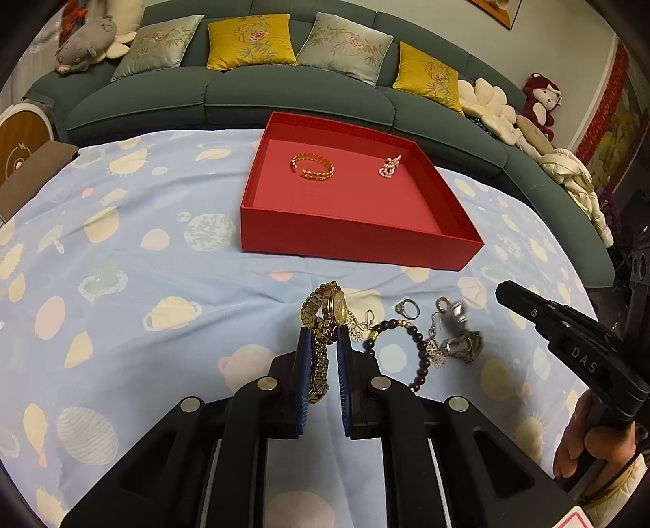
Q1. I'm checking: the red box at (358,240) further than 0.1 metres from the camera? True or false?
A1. True

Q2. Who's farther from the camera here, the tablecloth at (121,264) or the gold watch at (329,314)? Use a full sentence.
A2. Out of the tablecloth at (121,264) and the gold watch at (329,314), the one further from the camera is the tablecloth.

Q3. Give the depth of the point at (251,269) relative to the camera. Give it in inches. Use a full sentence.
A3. In camera coordinates, the point at (251,269) has a depth of 8.0 inches.

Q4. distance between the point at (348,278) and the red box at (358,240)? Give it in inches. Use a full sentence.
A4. The segment joining the point at (348,278) and the red box at (358,240) has a length of 1.4 inches.

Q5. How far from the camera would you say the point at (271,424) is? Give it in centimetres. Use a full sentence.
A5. From the viewpoint of this photo, the point at (271,424) is 6.2 centimetres away.

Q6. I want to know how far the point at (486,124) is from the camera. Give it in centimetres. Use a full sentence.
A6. From the lens, the point at (486,124) is about 100.3 centimetres away.

